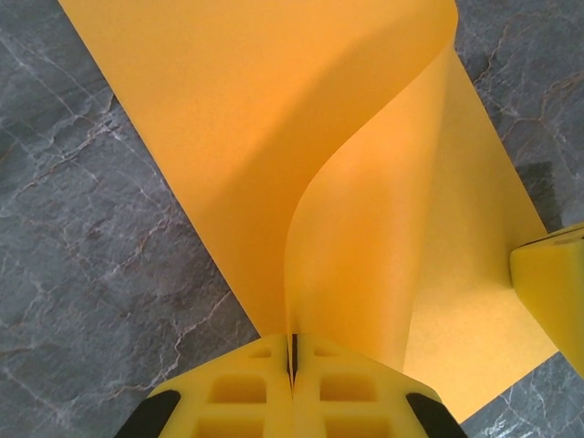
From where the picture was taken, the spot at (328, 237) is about 0.103 metres away.
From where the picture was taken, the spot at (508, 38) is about 0.113 metres away.
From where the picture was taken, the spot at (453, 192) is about 0.111 metres away.
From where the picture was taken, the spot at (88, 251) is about 0.095 metres away.
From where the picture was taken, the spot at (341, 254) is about 0.104 metres away.
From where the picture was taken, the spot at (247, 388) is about 0.072 metres away.
